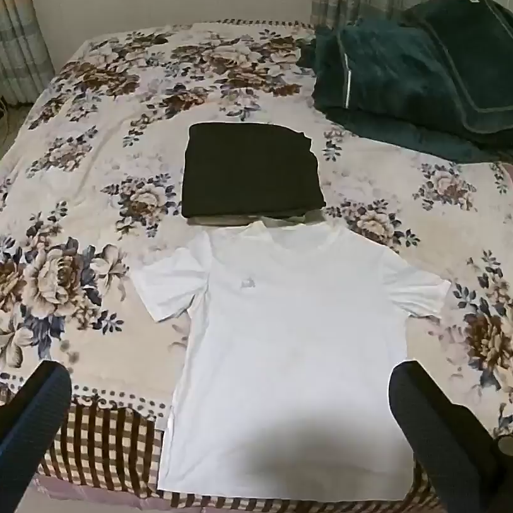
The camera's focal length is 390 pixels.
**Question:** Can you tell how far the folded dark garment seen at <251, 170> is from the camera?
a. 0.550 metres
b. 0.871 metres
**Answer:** b

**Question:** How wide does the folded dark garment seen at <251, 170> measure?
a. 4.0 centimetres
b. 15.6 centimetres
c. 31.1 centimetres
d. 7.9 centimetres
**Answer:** c

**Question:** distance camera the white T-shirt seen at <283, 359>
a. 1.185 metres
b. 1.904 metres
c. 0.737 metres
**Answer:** c

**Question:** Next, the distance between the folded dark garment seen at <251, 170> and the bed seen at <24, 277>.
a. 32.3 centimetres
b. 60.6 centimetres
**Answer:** b

